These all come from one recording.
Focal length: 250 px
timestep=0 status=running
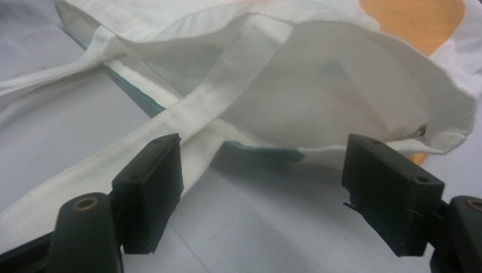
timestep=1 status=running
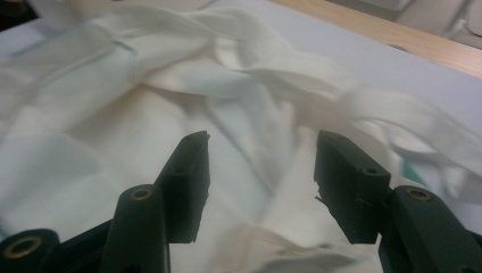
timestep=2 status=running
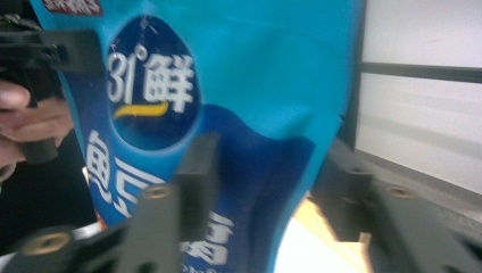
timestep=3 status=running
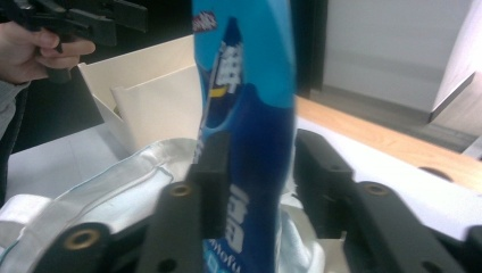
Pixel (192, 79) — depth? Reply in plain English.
Seen from the camera, pixel (192, 79) lies at a depth of 392 mm.
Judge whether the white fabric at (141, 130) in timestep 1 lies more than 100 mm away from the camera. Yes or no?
yes
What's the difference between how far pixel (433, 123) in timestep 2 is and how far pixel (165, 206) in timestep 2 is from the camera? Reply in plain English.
The distance from the camera to pixel (433, 123) in timestep 2 exceeds that to pixel (165, 206) in timestep 2 by 1266 mm.
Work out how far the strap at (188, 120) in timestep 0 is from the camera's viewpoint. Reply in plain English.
The estimated depth of the strap at (188, 120) in timestep 0 from the camera is 151 mm.
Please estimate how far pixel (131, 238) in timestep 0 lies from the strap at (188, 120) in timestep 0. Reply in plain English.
Taking depth into account, pixel (131, 238) in timestep 0 and the strap at (188, 120) in timestep 0 are 90 mm apart.
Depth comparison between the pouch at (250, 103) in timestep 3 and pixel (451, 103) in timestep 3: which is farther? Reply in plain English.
For the pouch at (250, 103) in timestep 3 versus pixel (451, 103) in timestep 3, the deeper object is pixel (451, 103) in timestep 3.
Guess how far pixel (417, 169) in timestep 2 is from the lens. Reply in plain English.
The distance from the camera to pixel (417, 169) in timestep 2 is 1470 mm.
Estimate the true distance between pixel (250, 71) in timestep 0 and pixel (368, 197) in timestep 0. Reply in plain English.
The 3D distance between pixel (250, 71) in timestep 0 and pixel (368, 197) in timestep 0 comes to 87 mm.
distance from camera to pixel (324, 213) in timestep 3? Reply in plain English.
The camera is separated from pixel (324, 213) in timestep 3 by 77 mm.
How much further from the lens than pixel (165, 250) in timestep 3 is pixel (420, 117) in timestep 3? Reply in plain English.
Relative to the camera, pixel (420, 117) in timestep 3 is deeper than pixel (165, 250) in timestep 3 by 1437 mm.
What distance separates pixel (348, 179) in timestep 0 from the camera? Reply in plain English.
The distance from the camera to pixel (348, 179) in timestep 0 comes out to 94 mm.
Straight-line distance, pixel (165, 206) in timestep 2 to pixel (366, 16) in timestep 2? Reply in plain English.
The actual distance between pixel (165, 206) in timestep 2 and pixel (366, 16) in timestep 2 is close to 1754 mm.
